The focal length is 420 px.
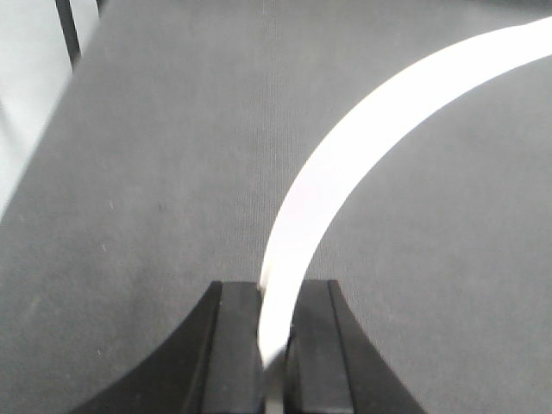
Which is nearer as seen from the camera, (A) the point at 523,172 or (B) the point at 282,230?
(B) the point at 282,230

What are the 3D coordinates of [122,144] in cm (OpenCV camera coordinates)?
(-14.9, -4.5, 44.4)

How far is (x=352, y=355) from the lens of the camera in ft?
0.269

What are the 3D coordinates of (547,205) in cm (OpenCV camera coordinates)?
(30.7, 1.9, 46.6)

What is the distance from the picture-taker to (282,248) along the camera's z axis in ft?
0.308

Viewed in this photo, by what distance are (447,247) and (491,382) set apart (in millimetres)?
122

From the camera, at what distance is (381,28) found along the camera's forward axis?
653 mm

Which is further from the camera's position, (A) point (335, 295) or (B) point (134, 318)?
(B) point (134, 318)

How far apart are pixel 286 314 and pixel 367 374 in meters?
0.022

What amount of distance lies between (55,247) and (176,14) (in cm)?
38.8

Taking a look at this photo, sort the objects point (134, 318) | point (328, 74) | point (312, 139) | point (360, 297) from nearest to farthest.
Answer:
point (134, 318), point (360, 297), point (312, 139), point (328, 74)

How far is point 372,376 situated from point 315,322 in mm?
18

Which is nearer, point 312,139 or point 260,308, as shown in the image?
point 260,308

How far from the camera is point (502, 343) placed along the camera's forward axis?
1.168 feet

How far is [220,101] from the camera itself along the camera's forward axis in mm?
504

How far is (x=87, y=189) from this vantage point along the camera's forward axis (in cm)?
40.5

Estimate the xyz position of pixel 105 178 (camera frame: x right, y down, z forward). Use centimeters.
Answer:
(-15.5, -1.0, 41.4)

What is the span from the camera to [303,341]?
86mm

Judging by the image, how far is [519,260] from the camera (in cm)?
41.4

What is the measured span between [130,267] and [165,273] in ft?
0.097

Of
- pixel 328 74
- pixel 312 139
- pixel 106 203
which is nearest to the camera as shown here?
pixel 106 203

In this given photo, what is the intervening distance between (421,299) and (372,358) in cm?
31.8

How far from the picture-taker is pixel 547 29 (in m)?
0.092
